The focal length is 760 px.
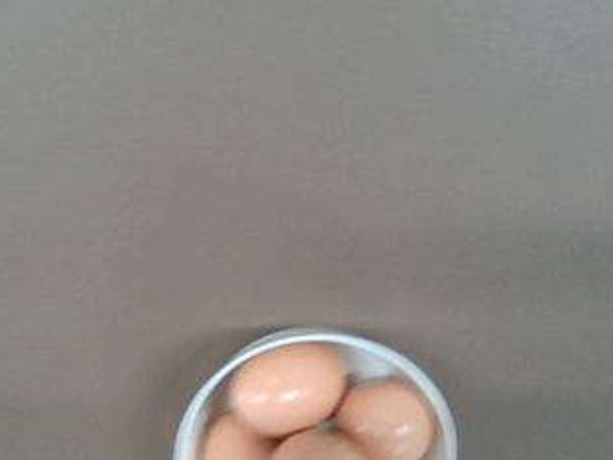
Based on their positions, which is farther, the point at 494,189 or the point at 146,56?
the point at 494,189

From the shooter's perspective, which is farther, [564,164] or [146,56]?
[564,164]

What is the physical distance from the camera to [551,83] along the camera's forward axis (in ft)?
1.122

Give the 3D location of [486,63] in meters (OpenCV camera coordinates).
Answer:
(0.073, -0.068, 0.338)

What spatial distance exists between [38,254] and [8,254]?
14mm

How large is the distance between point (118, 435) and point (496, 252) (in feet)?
0.641

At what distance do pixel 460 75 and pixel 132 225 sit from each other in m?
0.154

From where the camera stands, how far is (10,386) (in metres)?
0.345

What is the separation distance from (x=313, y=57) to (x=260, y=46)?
0.023 meters

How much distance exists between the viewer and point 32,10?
31.7 cm

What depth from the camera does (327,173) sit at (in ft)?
1.117

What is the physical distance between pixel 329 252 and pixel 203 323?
66 millimetres

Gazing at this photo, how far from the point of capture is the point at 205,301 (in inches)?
13.64

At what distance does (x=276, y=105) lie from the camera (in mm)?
333

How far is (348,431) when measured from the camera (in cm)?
32.6

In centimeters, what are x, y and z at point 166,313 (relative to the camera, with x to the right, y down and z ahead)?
(-6.5, 3.9, 34.6)

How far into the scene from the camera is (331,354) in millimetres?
337

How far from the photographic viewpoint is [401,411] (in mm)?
326

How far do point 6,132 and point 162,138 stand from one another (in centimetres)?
6.8

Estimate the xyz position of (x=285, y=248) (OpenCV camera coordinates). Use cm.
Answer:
(-1.0, 0.9, 34.5)

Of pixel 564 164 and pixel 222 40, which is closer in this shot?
pixel 222 40
